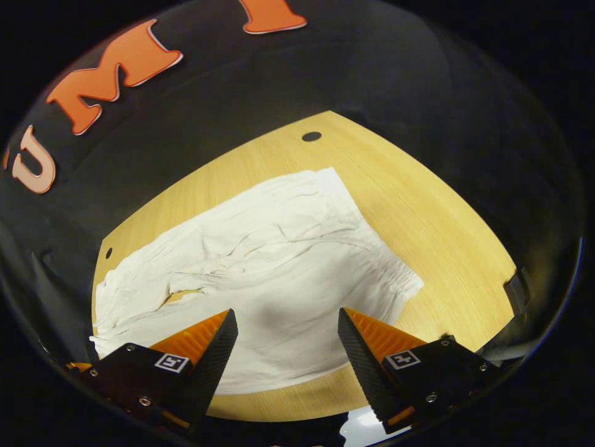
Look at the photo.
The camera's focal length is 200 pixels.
Q: What depth does the camera see the gathered waist at (390,282) at, in inches? Just the number.
A: 9.2
Q: From the camera's point of view, is the bench at (442,236) more than 23 in away?
A: no
Q: How much greater is the camera distance to the spot at (162,110) than to the trousers at (268,266), in inches? Just the number.
A: 2.1
Q: How distant is the trousers at (268,266) from the spot at (265,368), in inches? Just the number.
A: 6.8
